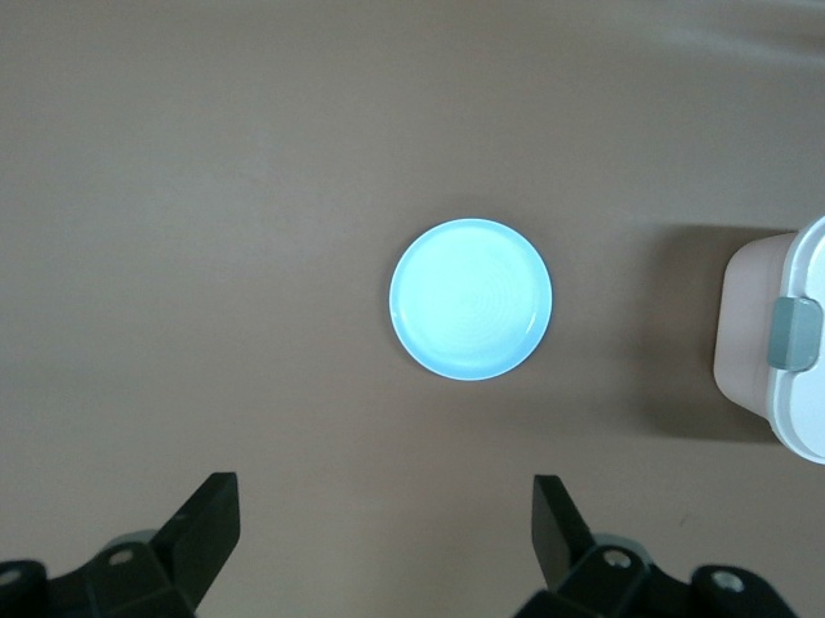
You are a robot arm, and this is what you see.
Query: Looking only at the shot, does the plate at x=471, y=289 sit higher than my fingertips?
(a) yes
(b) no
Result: (a) yes
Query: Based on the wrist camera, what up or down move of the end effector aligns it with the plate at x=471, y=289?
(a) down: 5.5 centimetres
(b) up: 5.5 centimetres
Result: (b) up: 5.5 centimetres
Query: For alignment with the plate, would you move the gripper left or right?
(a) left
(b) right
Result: (b) right
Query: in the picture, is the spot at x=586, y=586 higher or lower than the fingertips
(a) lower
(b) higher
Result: (a) lower
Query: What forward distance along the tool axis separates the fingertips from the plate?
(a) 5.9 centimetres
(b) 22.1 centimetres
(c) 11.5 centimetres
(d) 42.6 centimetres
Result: (d) 42.6 centimetres
